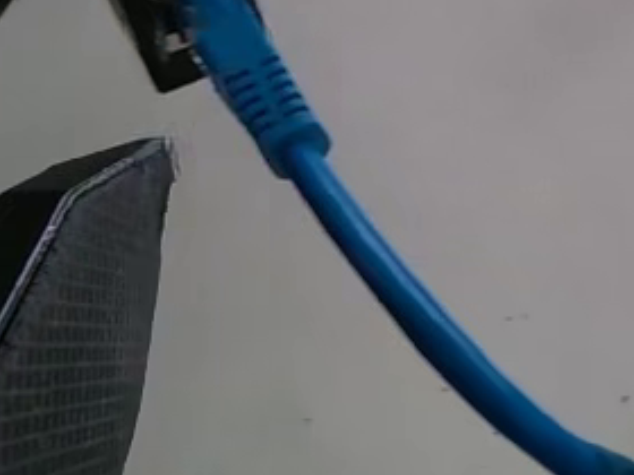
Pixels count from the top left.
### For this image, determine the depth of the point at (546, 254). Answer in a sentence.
The estimated depth of the point at (546, 254) from the camera is 9.3 inches.

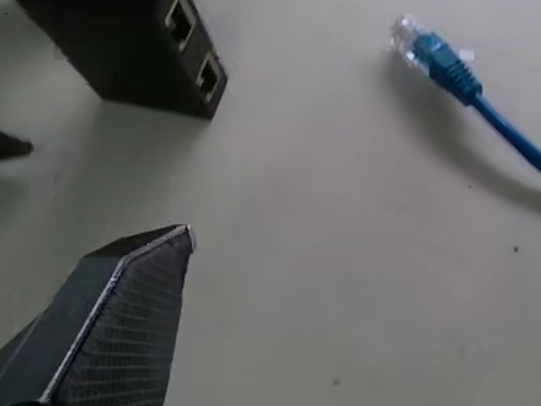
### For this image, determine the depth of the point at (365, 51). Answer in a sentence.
The estimated depth of the point at (365, 51) from the camera is 8.5 inches.

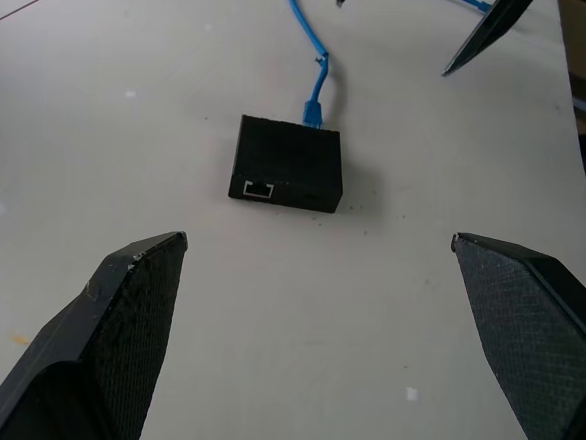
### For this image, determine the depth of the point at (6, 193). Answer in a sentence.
The estimated depth of the point at (6, 193) from the camera is 7.0 inches.

